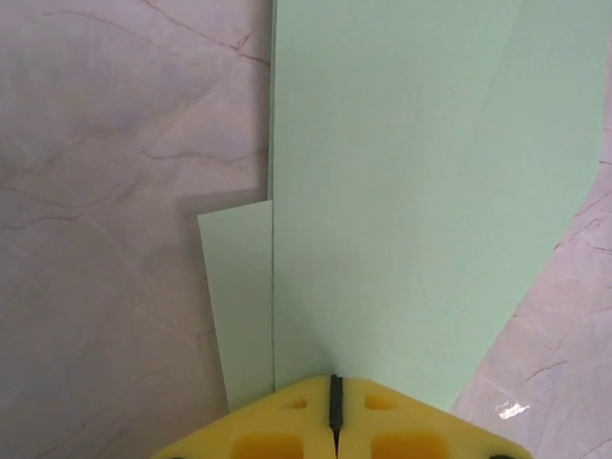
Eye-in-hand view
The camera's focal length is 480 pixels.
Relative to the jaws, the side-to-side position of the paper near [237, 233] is 16 mm left.
